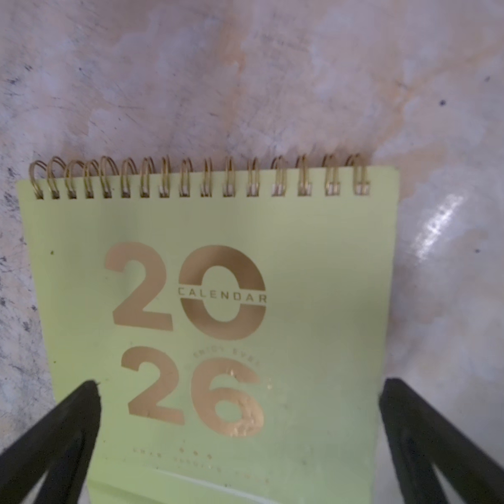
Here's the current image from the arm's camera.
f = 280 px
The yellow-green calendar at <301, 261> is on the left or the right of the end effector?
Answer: right
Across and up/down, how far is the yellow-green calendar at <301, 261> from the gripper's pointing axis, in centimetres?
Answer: 2.1 right, 3.9 up
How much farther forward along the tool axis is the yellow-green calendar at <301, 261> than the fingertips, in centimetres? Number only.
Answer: 2.2
